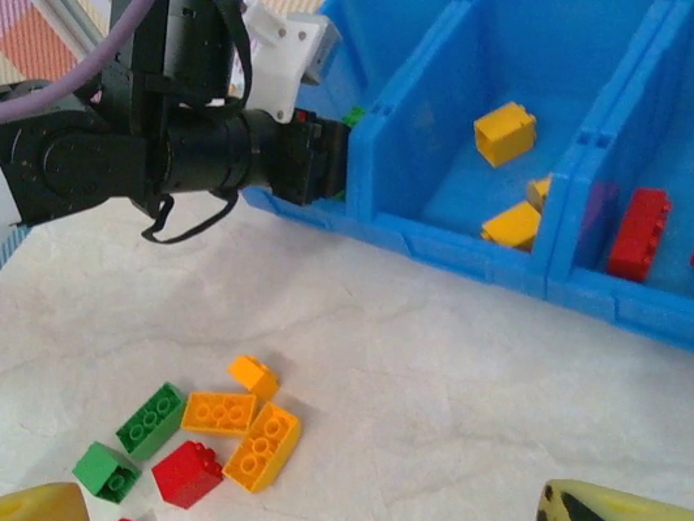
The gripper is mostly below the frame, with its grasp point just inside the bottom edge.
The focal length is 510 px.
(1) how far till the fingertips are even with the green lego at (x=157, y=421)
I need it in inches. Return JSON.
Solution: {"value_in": 11.2}
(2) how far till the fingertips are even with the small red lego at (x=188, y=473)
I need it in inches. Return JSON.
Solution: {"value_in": 8.9}
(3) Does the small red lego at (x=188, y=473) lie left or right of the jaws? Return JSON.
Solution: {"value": "left"}
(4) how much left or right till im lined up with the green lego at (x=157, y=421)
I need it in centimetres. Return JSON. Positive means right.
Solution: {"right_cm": -12.8}
